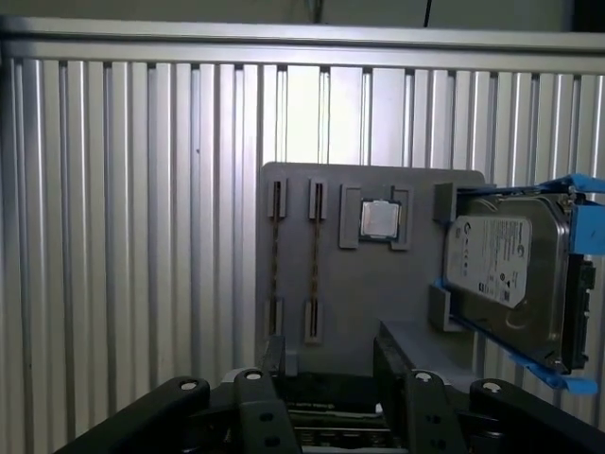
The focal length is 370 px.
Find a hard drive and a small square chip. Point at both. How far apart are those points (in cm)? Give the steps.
Hard drive: pixel (515, 281), depth ≈ 23.6 cm
Small square chip: pixel (379, 213), depth ≈ 33.0 cm
Difference in the image plane ≈ 8.3 cm
Depth difference = 33.0 - 23.6 = 9.4 cm
Straight-line distance = √(difference in the image plane² + depth difference²) = √(8.3² + 9.4²) = 12.5 cm
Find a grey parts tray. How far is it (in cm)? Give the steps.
Position in the image: (331, 279)
Edge pixels: (257, 267), (439, 274)
Size in the image = √((439 - 257)² + (274 - 267)²) = 182 px
Physical size ≈ 16.9 cm
Distance from the camera = focal length · physical size / size in the image = 370 · 16.9 / 182 = 34.4 cm
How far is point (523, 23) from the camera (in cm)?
34.4
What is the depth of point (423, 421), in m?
0.08
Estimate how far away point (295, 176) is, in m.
0.34
